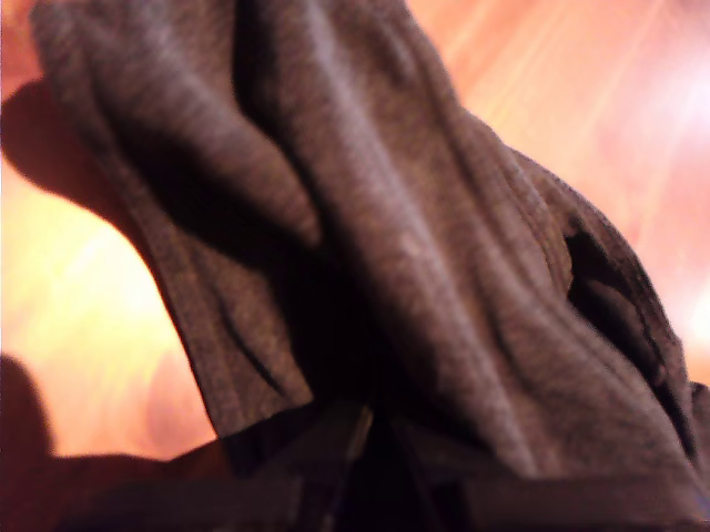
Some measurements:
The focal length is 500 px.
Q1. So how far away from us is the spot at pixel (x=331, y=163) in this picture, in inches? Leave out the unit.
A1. 4.1

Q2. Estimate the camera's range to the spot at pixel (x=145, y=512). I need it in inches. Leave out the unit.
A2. 2.1

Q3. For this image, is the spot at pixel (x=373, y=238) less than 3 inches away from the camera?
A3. No

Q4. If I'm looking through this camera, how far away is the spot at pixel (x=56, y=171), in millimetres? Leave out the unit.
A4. 106

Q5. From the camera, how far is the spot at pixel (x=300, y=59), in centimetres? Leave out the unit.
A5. 10.5

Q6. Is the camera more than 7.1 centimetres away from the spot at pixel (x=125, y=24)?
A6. Yes

